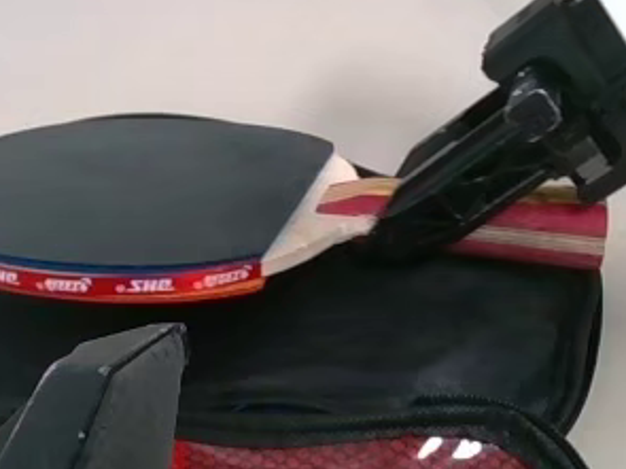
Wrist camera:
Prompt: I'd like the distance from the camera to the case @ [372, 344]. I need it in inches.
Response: Roughly 10.8 inches

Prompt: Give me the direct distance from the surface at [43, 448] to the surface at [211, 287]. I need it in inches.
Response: Roughly 7.5 inches

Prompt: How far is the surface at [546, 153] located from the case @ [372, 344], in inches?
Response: Roughly 3.3 inches

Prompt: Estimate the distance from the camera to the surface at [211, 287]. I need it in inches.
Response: Roughly 10.1 inches

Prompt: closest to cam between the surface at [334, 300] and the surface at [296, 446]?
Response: The surface at [296, 446]

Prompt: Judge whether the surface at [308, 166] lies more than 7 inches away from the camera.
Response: Yes

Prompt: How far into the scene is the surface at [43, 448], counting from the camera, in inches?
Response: Roughly 2.7 inches

